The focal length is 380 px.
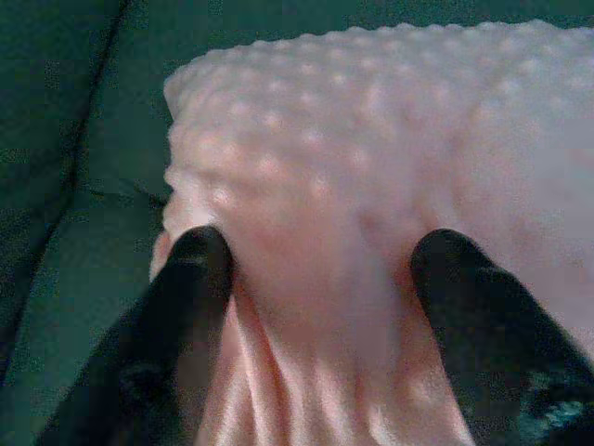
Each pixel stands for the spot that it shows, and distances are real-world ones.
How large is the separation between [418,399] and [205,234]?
6.3 cm

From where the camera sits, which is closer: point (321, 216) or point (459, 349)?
point (459, 349)

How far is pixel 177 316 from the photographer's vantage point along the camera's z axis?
67 millimetres

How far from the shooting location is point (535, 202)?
109 mm

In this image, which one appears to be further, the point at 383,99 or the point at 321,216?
the point at 383,99

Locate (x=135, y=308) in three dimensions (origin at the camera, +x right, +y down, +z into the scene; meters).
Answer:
(-0.030, 0.015, 0.068)

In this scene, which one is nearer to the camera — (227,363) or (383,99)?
(227,363)

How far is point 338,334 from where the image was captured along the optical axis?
3.61 inches

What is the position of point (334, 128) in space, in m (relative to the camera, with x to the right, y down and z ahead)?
(0.011, -0.029, 0.117)

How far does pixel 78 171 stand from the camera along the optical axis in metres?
0.26

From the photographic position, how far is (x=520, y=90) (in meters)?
0.13

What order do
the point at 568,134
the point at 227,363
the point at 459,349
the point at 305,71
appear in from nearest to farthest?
the point at 459,349 < the point at 227,363 < the point at 568,134 < the point at 305,71

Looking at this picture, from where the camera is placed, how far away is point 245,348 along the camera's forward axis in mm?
96

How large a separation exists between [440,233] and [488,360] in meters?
0.04

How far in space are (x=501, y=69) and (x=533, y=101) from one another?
0.02 meters

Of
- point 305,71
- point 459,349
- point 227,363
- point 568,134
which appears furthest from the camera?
point 305,71

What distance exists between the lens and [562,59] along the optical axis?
14.8cm

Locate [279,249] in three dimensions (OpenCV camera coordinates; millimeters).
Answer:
(-5, 7, 97)

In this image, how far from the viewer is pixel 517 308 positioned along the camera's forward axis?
0.217 feet

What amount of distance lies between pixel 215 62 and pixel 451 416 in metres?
0.15

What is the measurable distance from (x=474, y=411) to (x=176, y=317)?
0.188ft

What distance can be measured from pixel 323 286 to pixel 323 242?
0.43 inches

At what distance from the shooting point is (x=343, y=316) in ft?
0.30
